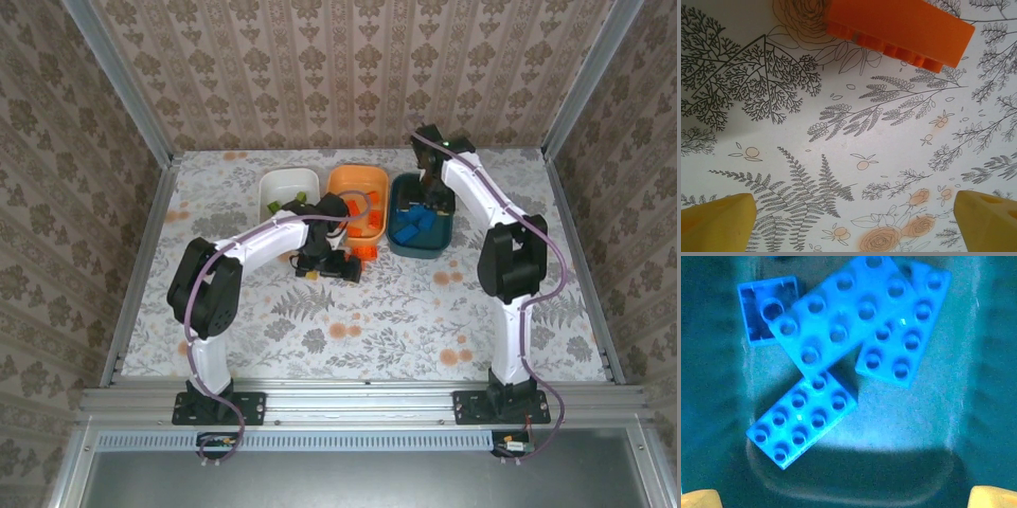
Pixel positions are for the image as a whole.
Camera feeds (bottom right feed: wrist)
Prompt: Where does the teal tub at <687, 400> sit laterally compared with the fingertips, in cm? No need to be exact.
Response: left 7

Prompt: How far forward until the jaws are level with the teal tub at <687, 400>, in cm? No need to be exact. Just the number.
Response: 6

